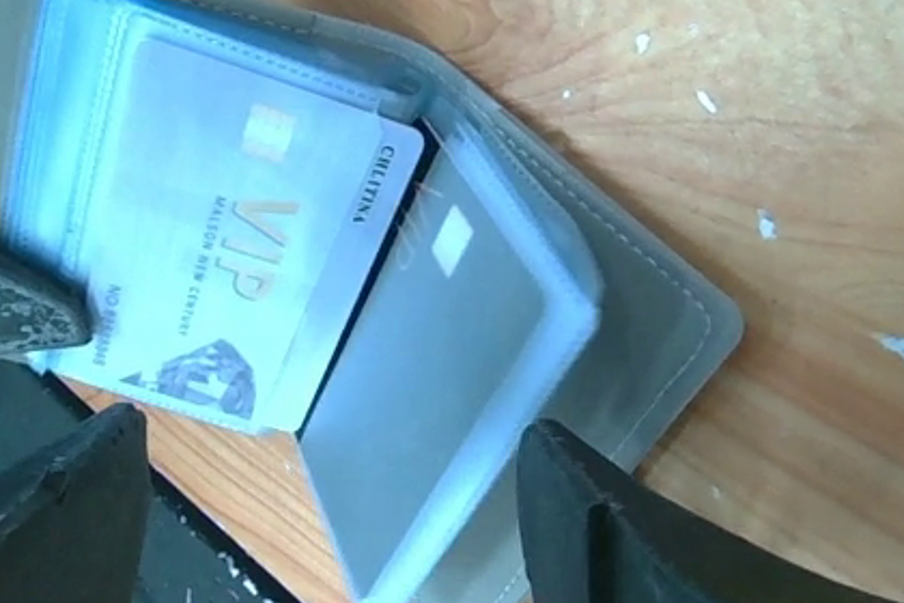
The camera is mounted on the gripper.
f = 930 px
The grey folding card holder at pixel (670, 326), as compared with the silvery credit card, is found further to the right in the image.
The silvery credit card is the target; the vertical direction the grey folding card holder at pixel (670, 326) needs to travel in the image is up.
